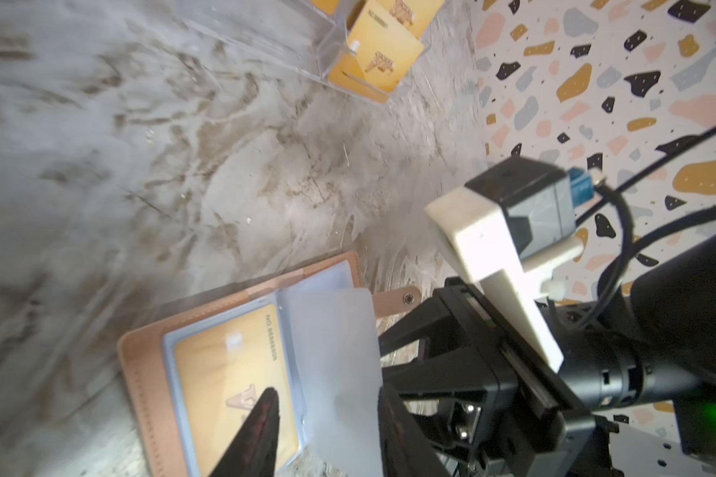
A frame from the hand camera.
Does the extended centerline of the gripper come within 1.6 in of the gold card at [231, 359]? nope
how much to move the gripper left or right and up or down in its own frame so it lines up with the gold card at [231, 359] left 2.0 in; down 0.8 in
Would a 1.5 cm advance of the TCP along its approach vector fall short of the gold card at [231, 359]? yep
